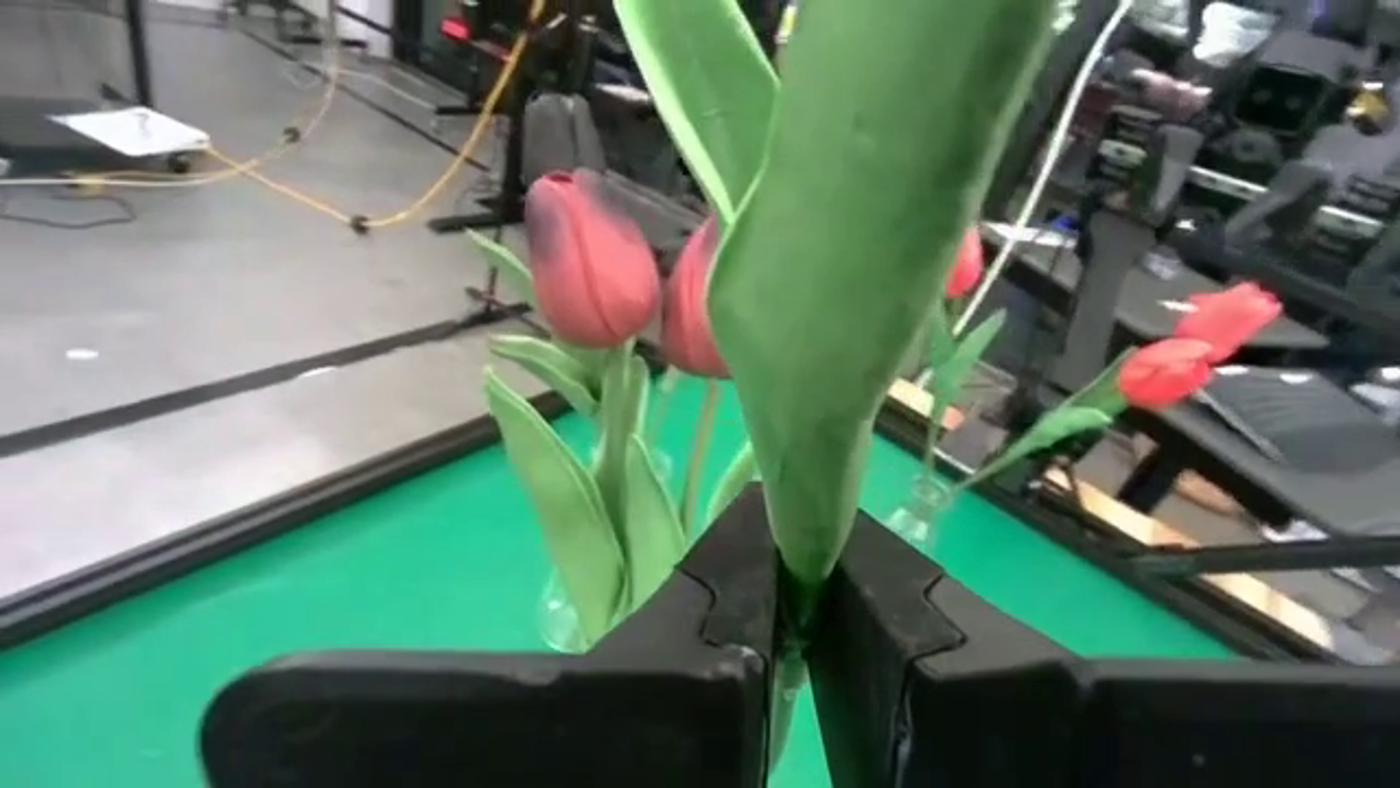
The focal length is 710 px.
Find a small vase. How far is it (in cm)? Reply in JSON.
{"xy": [922, 511], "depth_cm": 54.0}
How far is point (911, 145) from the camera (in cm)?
6.2
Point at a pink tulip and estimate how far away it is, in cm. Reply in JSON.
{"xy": [591, 252], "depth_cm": 16.8}
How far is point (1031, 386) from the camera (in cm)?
69.7
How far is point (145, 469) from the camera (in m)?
1.509
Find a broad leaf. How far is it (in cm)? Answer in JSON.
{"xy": [696, 53], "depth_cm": 9.8}
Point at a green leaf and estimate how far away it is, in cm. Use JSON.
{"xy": [585, 554], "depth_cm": 19.3}
